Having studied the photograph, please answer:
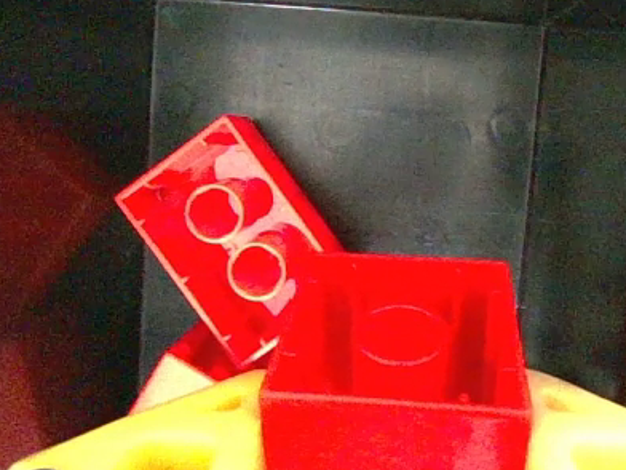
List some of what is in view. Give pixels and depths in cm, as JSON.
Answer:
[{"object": "small red plastic brick", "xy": [396, 429], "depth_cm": 7.2}]

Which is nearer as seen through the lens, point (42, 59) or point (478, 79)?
point (42, 59)

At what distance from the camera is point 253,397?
0.283 feet

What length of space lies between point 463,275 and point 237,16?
98 mm

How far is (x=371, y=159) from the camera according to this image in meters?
0.16

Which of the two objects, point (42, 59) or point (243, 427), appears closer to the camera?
point (243, 427)

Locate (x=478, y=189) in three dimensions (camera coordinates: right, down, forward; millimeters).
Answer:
(42, -11, 155)

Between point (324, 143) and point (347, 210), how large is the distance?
1.8 cm

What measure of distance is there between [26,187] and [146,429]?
6.0 centimetres

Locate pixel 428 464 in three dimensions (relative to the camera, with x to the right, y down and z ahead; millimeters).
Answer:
(13, 26, 73)

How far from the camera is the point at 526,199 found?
15.3 centimetres

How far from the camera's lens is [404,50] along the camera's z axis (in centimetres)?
15.2

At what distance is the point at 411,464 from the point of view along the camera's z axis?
7.3 centimetres

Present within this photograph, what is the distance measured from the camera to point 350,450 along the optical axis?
0.07 m

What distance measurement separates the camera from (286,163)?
0.16m

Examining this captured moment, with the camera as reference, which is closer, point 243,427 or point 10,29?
point 243,427

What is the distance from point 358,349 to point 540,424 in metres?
0.03

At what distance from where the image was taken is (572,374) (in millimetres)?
112
